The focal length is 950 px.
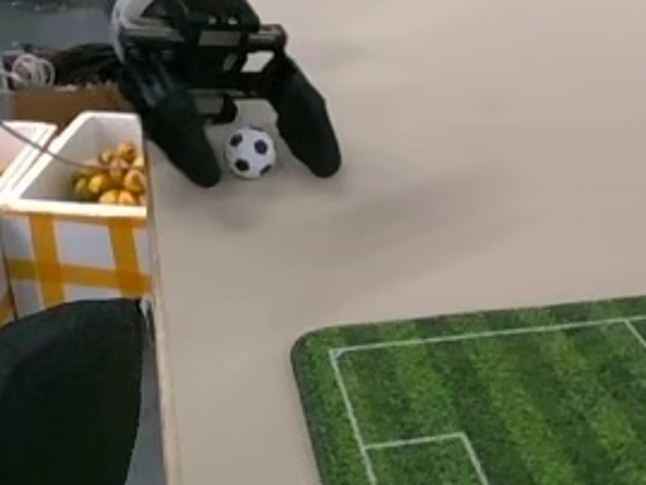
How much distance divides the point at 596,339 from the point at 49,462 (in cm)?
26.6

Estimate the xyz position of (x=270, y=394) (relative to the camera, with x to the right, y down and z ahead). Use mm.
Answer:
(-16, 47, 295)

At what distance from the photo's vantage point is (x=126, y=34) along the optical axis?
0.432m

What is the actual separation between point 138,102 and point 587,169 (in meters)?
0.210

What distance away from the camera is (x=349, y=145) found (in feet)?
1.553

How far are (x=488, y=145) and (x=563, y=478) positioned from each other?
247 millimetres

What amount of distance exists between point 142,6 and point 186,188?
0.272 ft

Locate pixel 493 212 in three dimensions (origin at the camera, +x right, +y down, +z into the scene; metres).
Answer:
(0.075, -0.013, 0.408)

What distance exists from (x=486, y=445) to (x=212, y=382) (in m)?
0.088

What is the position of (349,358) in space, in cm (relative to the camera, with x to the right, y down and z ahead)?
(0.9, 3.8, 31.0)

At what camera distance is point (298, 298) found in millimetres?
345

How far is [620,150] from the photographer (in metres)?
0.471

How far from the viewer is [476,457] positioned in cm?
26.7

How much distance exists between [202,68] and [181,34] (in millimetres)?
18

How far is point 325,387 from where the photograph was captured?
29.7 cm

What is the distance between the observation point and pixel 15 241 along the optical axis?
63.30 inches

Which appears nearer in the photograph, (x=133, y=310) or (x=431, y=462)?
(x=133, y=310)

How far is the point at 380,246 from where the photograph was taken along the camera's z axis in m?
0.381

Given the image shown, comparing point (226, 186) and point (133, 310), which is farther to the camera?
point (226, 186)

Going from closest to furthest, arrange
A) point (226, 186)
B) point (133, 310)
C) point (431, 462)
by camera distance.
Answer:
point (133, 310)
point (431, 462)
point (226, 186)

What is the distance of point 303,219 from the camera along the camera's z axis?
0.401 m

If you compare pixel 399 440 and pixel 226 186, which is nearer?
pixel 399 440

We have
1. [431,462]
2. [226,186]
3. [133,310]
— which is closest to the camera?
[133,310]
